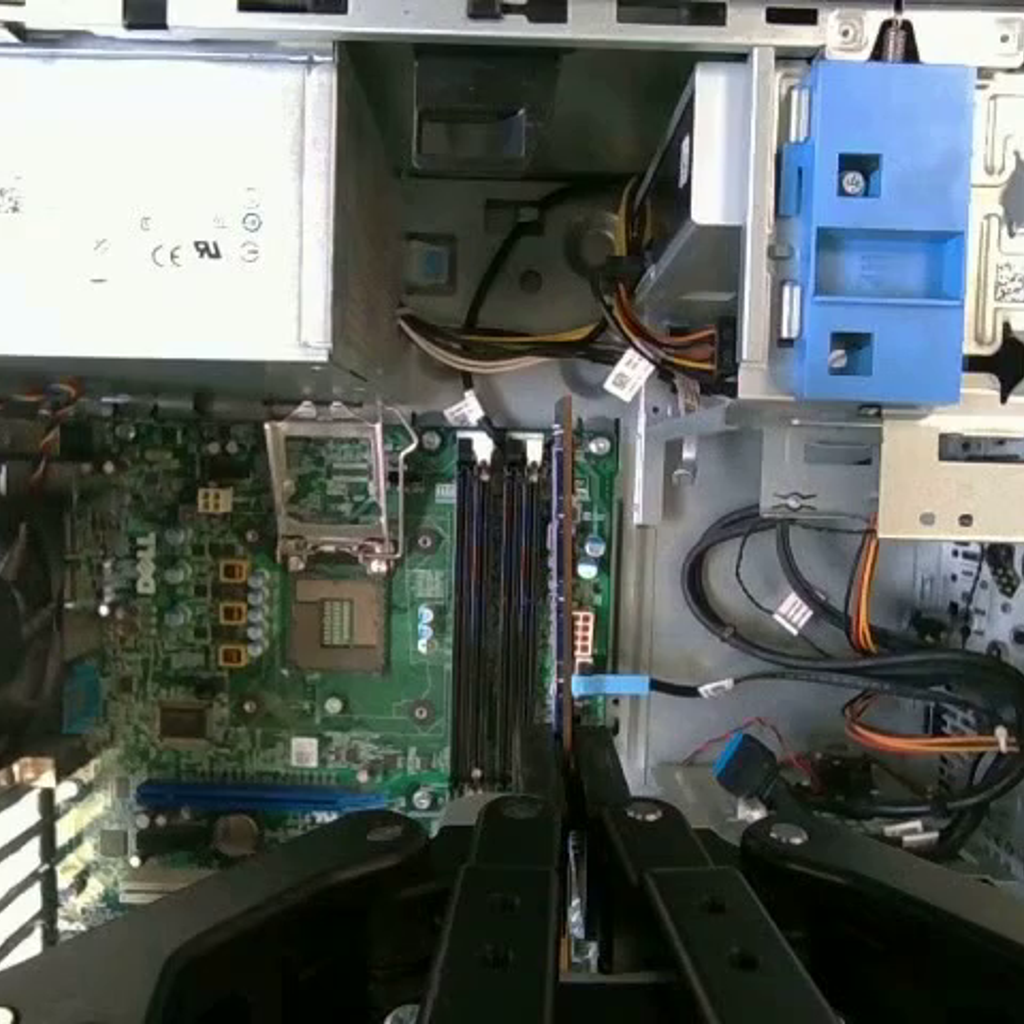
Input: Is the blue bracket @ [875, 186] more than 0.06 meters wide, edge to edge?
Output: No.
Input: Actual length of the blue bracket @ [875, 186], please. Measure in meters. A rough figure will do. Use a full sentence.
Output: In real life, the blue bracket @ [875, 186] is about 0.08 meters long.
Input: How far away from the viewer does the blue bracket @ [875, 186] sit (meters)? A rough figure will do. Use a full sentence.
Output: The blue bracket @ [875, 186] appears at a camera distance of 0.20 meters.
